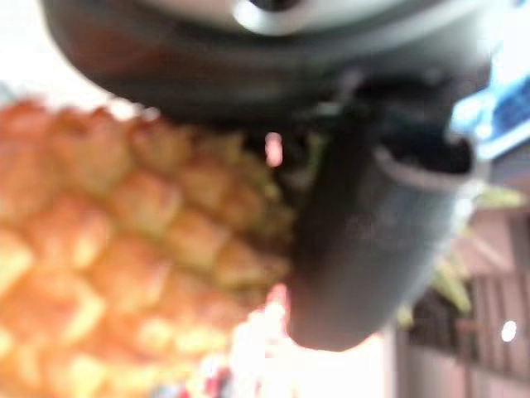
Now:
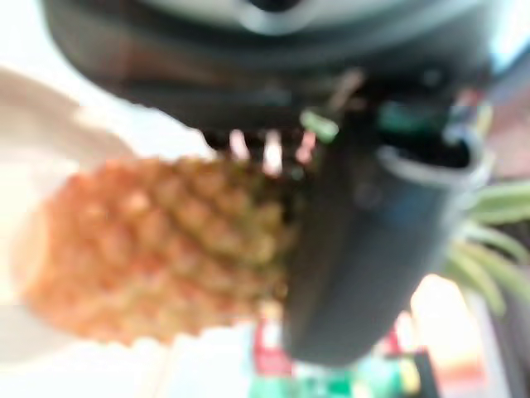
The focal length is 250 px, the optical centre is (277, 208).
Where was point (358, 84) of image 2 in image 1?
on the gripper
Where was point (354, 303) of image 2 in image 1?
on the gripper
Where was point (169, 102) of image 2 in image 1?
on the gripper
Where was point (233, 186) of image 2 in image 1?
moved
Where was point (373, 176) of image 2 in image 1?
on the gripper
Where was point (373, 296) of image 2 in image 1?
on the gripper
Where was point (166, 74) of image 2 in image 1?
on the gripper
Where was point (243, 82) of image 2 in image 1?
on the gripper
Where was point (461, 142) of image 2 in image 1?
on the gripper
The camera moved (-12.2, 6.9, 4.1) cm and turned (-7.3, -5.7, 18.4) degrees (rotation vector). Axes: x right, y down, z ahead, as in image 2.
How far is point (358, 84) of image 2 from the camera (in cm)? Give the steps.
Same point in image 1: it moves with the camera, so can't triangulate
Depth by eye ≈ 5.3 cm
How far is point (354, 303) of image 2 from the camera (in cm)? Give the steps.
Same point in image 1: it moves with the camera, so can't triangulate
Depth by eye ≈ 6.6 cm
